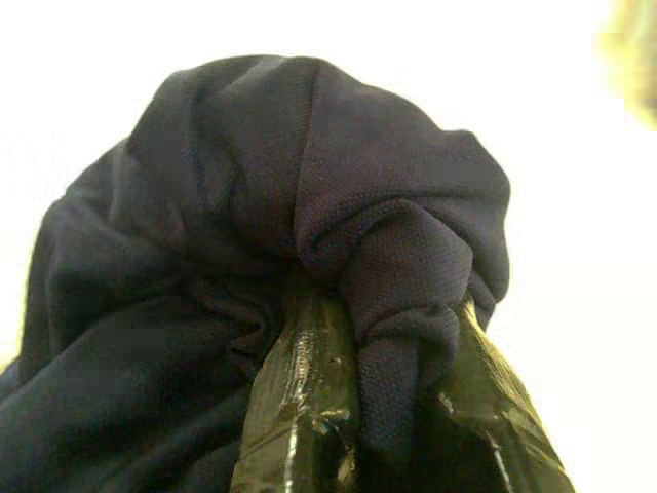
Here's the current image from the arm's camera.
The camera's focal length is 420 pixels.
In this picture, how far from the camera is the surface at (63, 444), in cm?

8.4 centimetres

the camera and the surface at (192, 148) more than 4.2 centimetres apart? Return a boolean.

true

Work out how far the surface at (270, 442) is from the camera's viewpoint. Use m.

0.053 metres

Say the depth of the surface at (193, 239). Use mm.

87 millimetres

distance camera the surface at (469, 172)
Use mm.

77 millimetres

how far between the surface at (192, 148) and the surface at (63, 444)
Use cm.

6.5 centimetres

